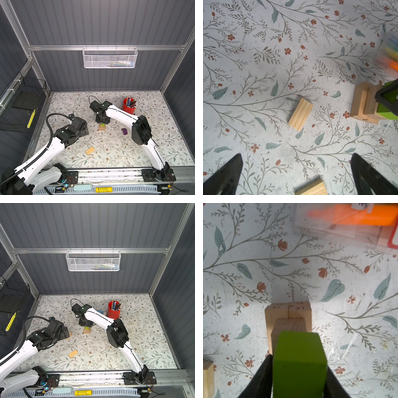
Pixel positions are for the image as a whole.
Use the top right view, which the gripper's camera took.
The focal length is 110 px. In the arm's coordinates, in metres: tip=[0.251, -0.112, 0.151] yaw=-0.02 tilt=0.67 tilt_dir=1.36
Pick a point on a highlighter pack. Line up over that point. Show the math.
Highlighter pack: pixel (395, 54)
Where the gripper would land: (285, 137)
Offset right in the picture ≈ 0.280 m
Offset up in the picture ≈ 0.190 m
Picture right, in the arm's axes = (cos(yaw), sin(yaw)) = (cos(-0.02), sin(-0.02)) = (1.000, -0.020)
Picture up, in the arm's axes = (-sin(yaw), cos(yaw)) = (0.020, 1.000)
Move = offset right × picture right + offset up × picture up = 0.280 × (1.000, -0.020) + 0.190 × (0.020, 1.000) = (0.284, 0.184) m
New position = tip + move = (0.251, -0.112) + (0.284, 0.184) = (0.535, 0.072) m
Distance to move = √(0.284² + 0.184²) = 0.338 m
Lined up already (within 0.02 m)? 0.338 ≥ 0.02, so no
